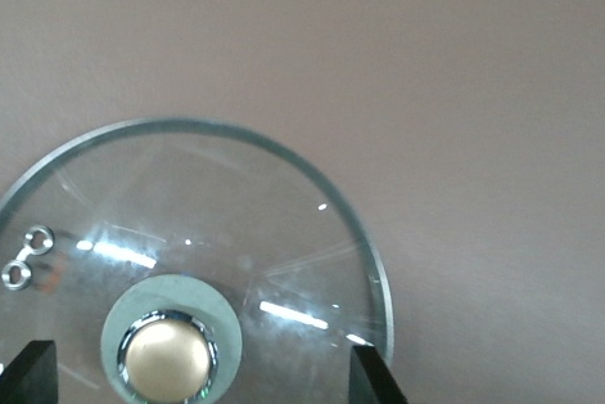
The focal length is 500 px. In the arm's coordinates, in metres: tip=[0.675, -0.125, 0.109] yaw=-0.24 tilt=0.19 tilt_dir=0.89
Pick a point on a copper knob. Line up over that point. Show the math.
Copper knob: at (167, 358)
Where the gripper would land: (202, 334)
Offset right in the picture: about -0.015 m
Offset up in the picture: about -0.009 m
Picture right, in the arm's axes = (cos(yaw), sin(yaw)) = (cos(-0.24), sin(-0.24)) = (0.971, -0.238)
Picture up, in the arm's axes = (-sin(yaw), cos(yaw)) = (0.238, 0.971)
Move = offset right * picture right + offset up * picture up = -0.015 * (0.971, -0.238) + (-0.009) * (0.238, 0.971) = (-0.017, -0.005) m
Target = tip + move = (0.675, -0.125) + (-0.017, -0.005) = (0.658, -0.130) m
Length of the move = sqrt((-0.017)^2 + (-0.005)^2) = 0.018 m
Already lined up (within 0.02 m)? 0.018 < 0.02, so yes
